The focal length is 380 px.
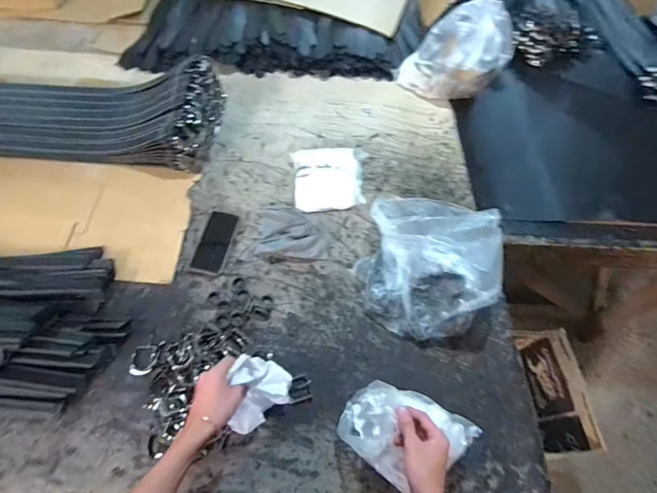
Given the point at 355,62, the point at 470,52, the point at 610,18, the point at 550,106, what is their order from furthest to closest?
the point at 610,18, the point at 550,106, the point at 355,62, the point at 470,52

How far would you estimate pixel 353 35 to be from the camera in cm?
119.1

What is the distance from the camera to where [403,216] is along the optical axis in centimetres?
85.5

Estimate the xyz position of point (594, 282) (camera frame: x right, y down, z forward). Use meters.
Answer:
(1.046, 0.138, 1.657)

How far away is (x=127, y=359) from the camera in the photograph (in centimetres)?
72.6

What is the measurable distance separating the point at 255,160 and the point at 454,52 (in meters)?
0.62

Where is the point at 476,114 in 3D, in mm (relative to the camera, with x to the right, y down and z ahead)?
(456, -415, 1243)

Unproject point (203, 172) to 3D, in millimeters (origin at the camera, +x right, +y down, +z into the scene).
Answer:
(-330, -195, 973)

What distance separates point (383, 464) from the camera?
0.64m

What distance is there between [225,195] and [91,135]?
486 millimetres

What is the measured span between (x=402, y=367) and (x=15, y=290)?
80.0cm

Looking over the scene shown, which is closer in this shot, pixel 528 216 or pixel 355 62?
pixel 528 216

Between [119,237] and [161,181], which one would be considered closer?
[119,237]

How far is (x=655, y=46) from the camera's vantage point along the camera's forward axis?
1.46 metres

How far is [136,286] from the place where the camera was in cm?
80.0

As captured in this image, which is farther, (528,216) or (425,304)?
(528,216)

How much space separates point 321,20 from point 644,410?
73.66 inches

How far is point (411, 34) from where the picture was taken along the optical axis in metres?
1.29

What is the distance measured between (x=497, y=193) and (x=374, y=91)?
47.8 cm

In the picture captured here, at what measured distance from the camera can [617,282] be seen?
64.09 inches

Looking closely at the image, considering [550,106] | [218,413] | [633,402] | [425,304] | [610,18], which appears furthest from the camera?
[633,402]

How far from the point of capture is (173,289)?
2.671 feet

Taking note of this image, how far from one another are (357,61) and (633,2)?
1158 mm
